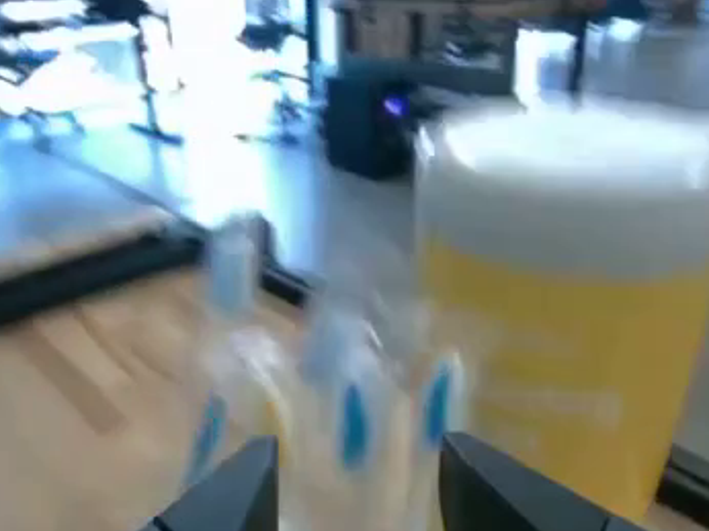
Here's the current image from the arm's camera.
The fingertips will meet the jar at 570,300 after a gripper-frame move of three inches to the right, zero inches up and four inches forward.
